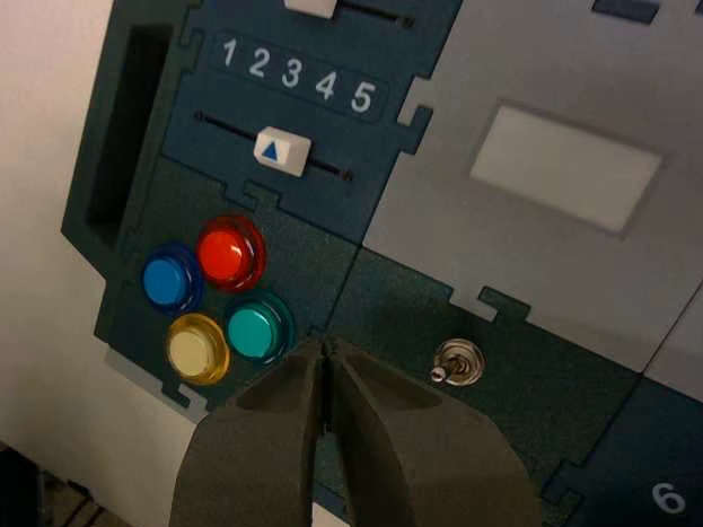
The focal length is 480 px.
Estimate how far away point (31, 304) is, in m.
0.388
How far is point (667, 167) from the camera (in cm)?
14.1
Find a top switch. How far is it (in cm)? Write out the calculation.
Pixel: (457, 363)
Opposite edges: (434, 357), (484, 367)
Apparent span = sqrt((484 - 434)^2 + (367 - 357)^2) = 51 px
True span: about 1.7 cm
Distance from the camera = focal length * true span / apparent span = 480 * 1.7 / 51 = 16.0 cm
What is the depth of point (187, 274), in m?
0.210
